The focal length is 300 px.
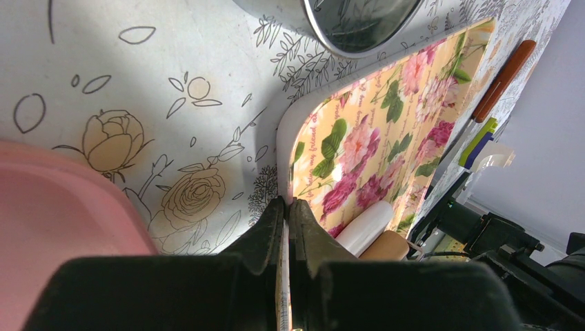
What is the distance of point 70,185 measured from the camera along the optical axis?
7.5 cm

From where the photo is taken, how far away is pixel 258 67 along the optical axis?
107 millimetres

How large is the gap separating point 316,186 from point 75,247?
11.6 centimetres

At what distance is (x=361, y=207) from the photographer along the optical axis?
0.805 feet

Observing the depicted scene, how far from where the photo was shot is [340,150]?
0.172 m

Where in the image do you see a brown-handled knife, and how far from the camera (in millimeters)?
[503, 79], 383 millimeters

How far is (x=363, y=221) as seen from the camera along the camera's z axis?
24.3 cm

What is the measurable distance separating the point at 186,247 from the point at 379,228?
0.583ft

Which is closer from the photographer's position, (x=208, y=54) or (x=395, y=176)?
(x=208, y=54)

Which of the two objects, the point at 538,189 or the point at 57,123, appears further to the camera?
the point at 538,189

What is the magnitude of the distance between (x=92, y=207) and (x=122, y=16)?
2.04 inches

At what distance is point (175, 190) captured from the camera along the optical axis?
0.353ft

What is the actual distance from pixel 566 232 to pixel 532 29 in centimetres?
60.6

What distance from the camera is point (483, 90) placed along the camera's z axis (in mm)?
370

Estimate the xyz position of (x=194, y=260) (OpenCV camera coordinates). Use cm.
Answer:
(-1.1, 1.0, 3.3)

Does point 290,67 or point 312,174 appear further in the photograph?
point 312,174

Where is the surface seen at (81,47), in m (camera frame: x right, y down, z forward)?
(-0.049, -0.028, 0.068)

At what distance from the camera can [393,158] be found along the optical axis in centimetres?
24.6
